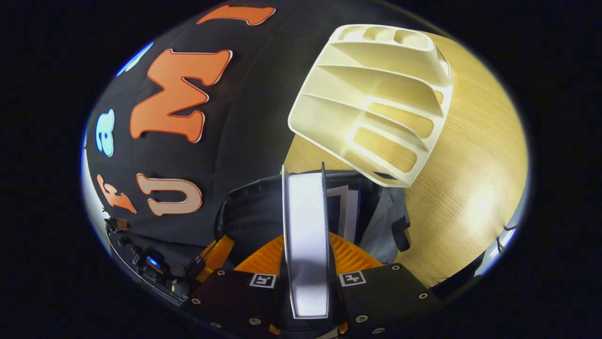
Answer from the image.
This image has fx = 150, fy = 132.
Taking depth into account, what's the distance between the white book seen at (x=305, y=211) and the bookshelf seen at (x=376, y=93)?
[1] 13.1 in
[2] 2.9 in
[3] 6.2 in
[1] 13.1 in
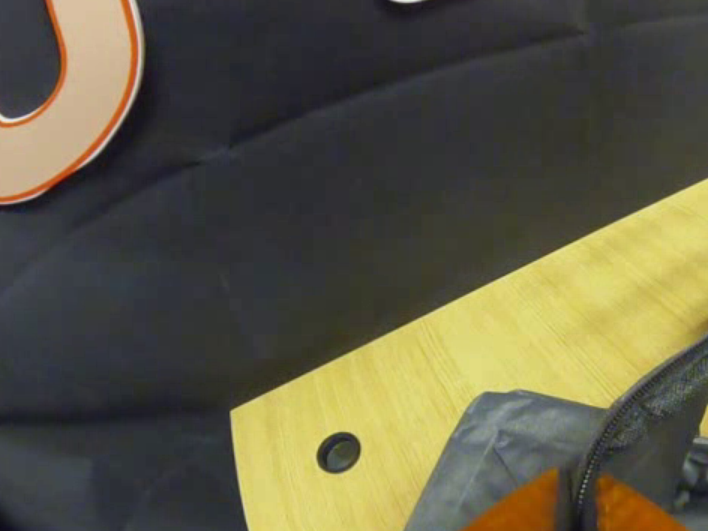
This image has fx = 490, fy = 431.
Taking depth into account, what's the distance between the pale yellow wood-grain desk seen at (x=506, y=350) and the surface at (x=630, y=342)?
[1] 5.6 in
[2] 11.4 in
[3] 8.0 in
[1] 5.6 in
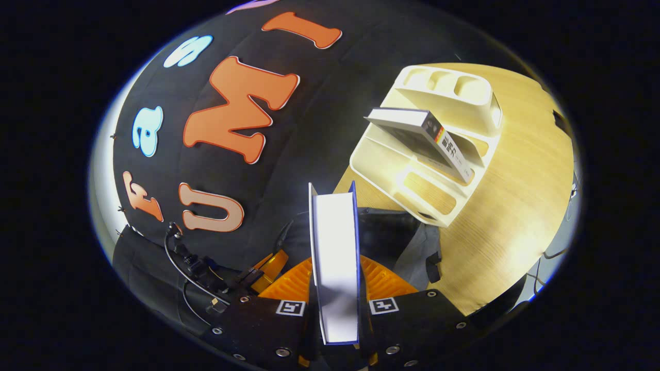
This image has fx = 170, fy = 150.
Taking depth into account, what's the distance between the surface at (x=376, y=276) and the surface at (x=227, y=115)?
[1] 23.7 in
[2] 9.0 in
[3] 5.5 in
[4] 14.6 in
[1] 23.7 in
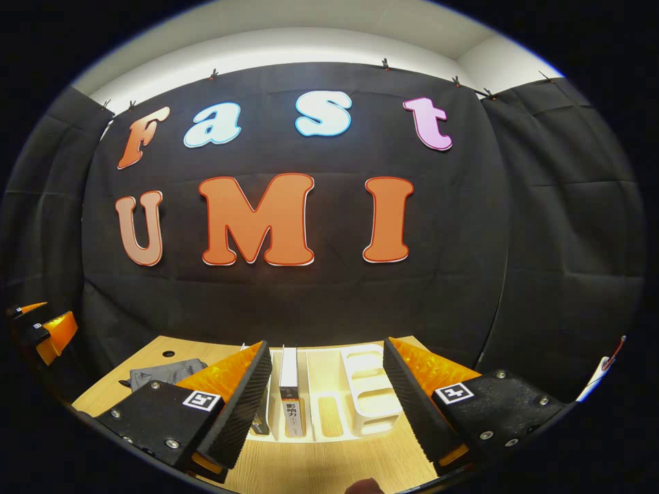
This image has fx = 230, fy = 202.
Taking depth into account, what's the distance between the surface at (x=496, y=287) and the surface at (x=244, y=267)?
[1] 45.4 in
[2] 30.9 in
[1] 45.4 in
